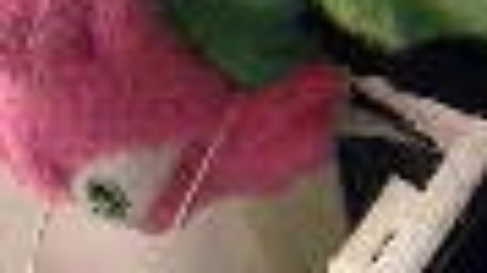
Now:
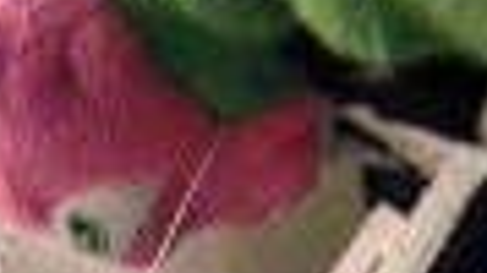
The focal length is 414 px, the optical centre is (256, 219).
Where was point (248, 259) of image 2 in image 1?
[260, 201]
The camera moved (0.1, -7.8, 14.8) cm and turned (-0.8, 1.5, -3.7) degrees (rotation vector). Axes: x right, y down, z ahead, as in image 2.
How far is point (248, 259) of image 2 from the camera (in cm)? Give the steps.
Match in image 1: (260, 201)
Lens distortion: small
Without the rotation = (260, 201) rotated by (0.8, -1.5, 3.7) degrees = (251, 195)
Disparity in y = 195 − 259 = -64 px
Pixels from centre = 195 − 219 = -24 px
Depth = (focal length × move down − pixels from centre × move ahead) ÷ disparity = (414 × (-7.8) − (-24) × 14.8) ÷ (-64) = (-3229.2 − (-355.2)) ÷ (-64) = -2874 ÷ (-64) = 44.9 cm
